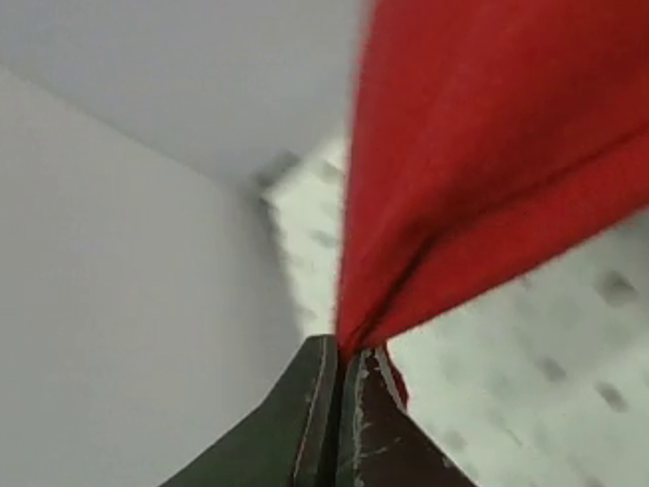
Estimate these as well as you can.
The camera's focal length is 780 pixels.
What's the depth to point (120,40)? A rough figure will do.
22 inches
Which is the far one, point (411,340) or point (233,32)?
point (233,32)
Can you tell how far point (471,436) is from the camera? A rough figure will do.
17 inches
